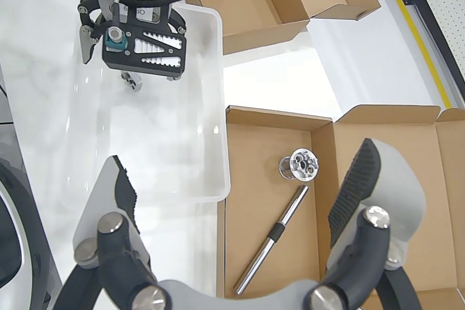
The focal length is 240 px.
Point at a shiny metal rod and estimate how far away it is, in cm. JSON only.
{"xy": [303, 190], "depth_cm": 45.1}
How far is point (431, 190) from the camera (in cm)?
42.1
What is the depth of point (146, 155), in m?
0.38
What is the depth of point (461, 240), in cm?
39.5
